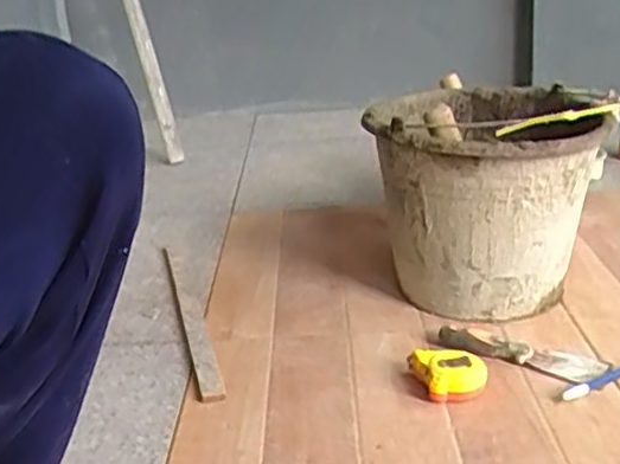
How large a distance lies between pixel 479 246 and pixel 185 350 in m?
0.391

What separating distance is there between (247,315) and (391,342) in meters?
0.226

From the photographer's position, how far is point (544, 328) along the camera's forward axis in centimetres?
102.3

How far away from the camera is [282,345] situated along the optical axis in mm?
1028

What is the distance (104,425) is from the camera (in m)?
0.875

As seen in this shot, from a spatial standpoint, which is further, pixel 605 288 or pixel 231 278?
pixel 231 278

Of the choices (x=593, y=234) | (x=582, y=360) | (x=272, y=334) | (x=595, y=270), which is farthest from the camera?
(x=593, y=234)

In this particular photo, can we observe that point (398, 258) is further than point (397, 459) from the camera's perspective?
Yes

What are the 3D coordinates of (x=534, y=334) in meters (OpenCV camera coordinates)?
(0.286, 0.131, 1.016)

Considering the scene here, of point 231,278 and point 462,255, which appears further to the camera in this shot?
point 231,278

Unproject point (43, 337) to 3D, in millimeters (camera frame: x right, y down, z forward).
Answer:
(-143, 57, 432)

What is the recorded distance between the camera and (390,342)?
100.2cm

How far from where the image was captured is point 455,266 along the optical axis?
102.5 cm

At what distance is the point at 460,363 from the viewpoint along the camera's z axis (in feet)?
2.940

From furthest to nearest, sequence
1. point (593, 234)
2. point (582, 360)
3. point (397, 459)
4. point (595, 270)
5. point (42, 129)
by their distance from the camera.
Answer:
point (593, 234)
point (595, 270)
point (582, 360)
point (397, 459)
point (42, 129)

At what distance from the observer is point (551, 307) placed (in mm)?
1057

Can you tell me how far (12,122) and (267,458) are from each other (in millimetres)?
491

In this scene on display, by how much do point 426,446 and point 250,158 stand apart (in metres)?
1.139

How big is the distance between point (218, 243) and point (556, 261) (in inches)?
22.63

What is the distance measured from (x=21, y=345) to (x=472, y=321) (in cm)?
70.2

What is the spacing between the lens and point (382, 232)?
4.189 ft

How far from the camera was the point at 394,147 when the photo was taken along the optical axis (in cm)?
99.7

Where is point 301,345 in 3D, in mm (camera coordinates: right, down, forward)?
(-10, 144, 1015)
